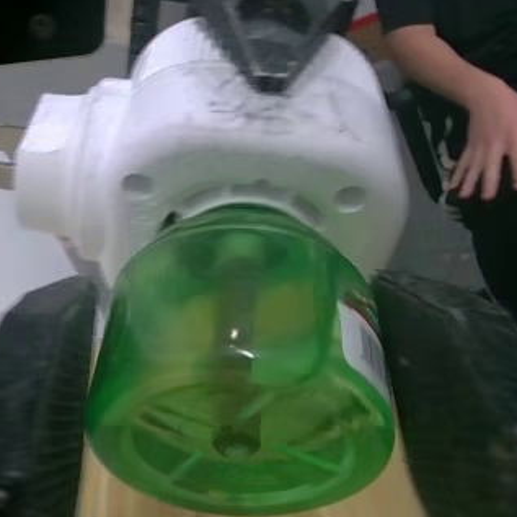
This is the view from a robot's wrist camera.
In reality, the bottle at pixel (242, 367) is 3.6 cm wide.
Of the bottle at pixel (242, 367) and the seated person at pixel (509, 111), the shallower in depth is the bottle.
The 3D distance between the bottle at pixel (242, 367) and the seated person at pixel (509, 111) comes to 91.5 cm.
